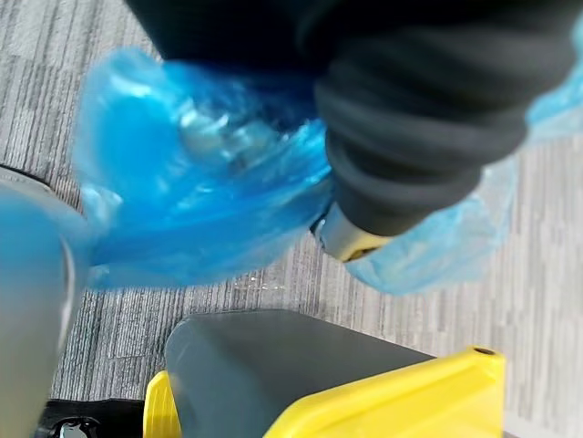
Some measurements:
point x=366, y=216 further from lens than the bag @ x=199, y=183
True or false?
false
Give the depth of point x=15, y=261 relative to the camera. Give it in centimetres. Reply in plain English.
Along the camera's viewing axis, point x=15, y=261 is 11.9 centimetres out.
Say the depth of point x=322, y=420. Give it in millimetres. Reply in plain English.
The distance from the camera to point x=322, y=420 is 162 millimetres.
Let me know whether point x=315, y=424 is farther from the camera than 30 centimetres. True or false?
false
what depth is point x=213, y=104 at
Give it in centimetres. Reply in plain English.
The distance from the camera to point x=213, y=104 is 10.4 centimetres.
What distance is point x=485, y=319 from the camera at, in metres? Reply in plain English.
The distance from the camera to point x=485, y=319 is 0.986 metres.
